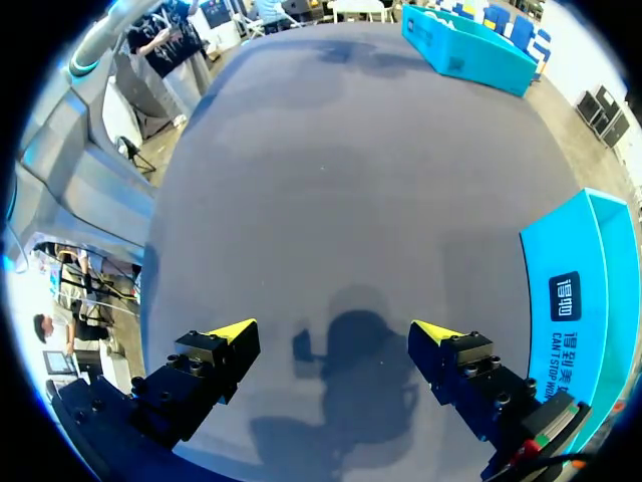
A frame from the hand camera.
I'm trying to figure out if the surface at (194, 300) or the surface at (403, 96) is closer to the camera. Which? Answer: the surface at (194, 300)
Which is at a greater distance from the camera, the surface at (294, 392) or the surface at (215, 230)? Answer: the surface at (215, 230)
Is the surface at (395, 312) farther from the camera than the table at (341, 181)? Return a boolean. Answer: false
